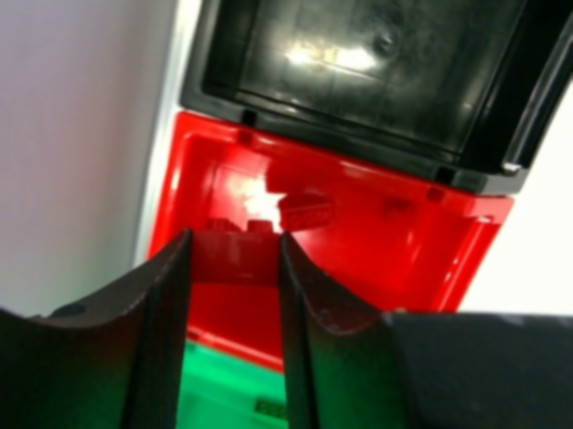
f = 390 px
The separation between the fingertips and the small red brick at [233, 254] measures 13 mm.
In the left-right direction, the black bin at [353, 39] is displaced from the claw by 65 mm to the right.
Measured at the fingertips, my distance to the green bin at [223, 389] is 219 mm.
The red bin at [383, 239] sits 145 mm from the gripper's fingertips.
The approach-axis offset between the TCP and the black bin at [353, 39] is 137 mm.
